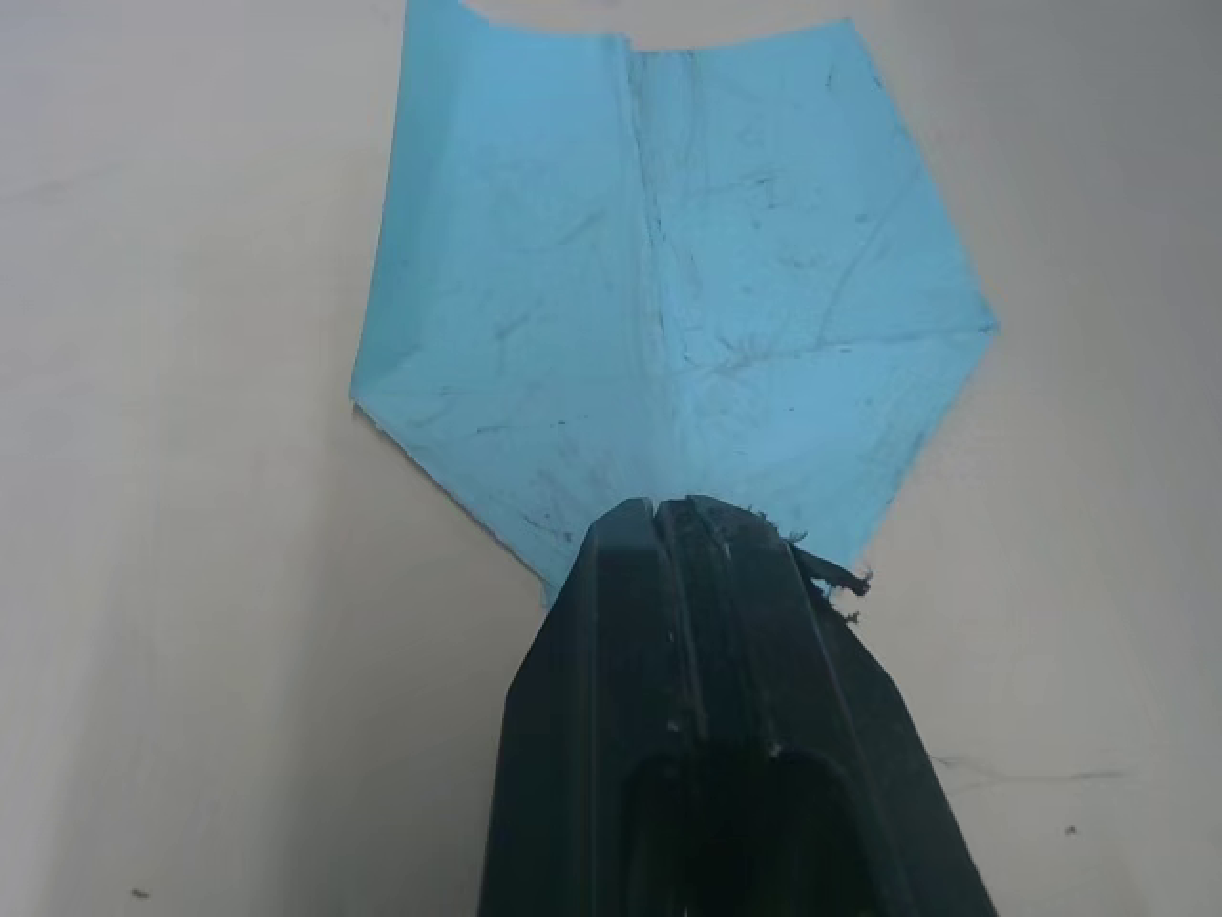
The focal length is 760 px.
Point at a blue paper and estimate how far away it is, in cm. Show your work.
Location: (673, 272)
Edge pixels: (373, 285), (993, 321)
Size in pixels = sqrt((993 - 373)**2 + (321 - 285)**2) = 621 px
Physical size ~ 10.1 cm
Depth = focal length * physical size / size in pixels = 760 * 10.1 / 621 = 12.4 cm
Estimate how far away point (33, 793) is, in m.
0.101
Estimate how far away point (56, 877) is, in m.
0.097
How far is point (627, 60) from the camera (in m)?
0.140
